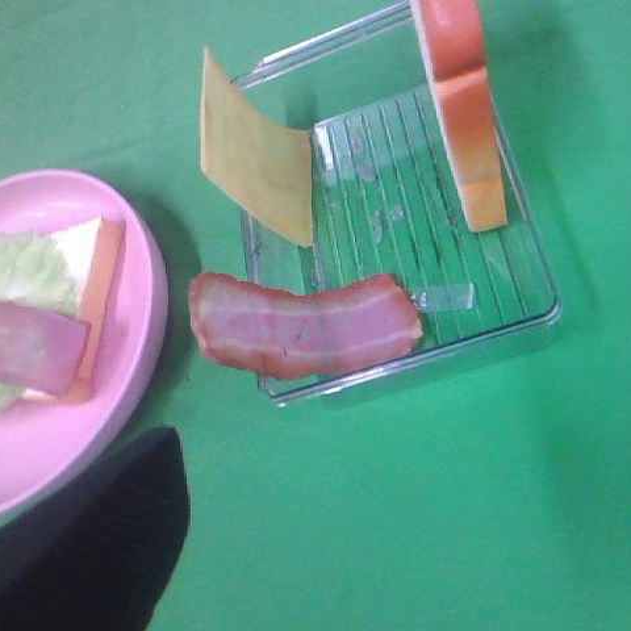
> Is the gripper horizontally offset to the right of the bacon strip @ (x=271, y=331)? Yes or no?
yes
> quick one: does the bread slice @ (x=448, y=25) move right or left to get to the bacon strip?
left
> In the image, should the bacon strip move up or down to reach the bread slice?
up
